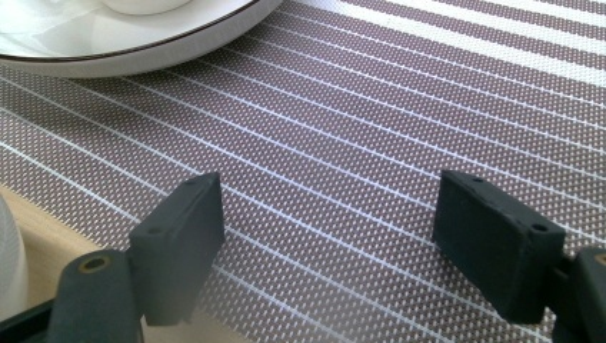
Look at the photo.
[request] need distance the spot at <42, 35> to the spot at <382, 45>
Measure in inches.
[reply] 7 inches
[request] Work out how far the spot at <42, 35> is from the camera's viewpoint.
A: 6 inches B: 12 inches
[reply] A
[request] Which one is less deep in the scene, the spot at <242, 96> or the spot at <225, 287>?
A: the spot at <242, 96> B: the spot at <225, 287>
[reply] B
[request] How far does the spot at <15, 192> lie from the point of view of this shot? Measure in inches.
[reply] 5 inches
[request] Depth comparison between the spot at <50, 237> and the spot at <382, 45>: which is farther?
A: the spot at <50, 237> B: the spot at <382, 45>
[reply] B
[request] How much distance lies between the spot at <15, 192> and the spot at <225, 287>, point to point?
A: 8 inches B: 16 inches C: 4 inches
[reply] C
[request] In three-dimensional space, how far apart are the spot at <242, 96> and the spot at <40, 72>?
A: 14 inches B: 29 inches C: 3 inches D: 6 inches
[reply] C
